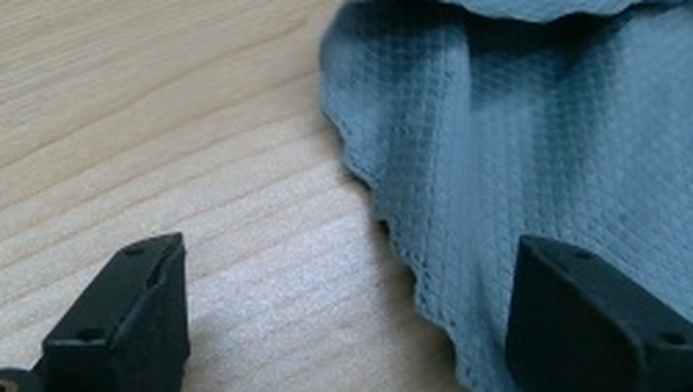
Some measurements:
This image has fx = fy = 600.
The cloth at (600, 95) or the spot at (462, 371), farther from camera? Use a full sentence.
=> Of the pair the cloth at (600, 95) and the spot at (462, 371), the one farther out is the cloth at (600, 95).
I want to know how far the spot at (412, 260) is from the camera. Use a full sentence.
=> The spot at (412, 260) lies at roughly 0.099 metres from the camera.
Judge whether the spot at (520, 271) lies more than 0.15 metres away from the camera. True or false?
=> False.
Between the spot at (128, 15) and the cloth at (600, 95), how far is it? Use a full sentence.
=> The direct distance between the cloth at (600, 95) and the spot at (128, 15) works out to 0.113 metres.
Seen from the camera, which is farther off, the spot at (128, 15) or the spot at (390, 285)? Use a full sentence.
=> Between the spot at (128, 15) and the spot at (390, 285), the one lying at greater depth is the spot at (128, 15).
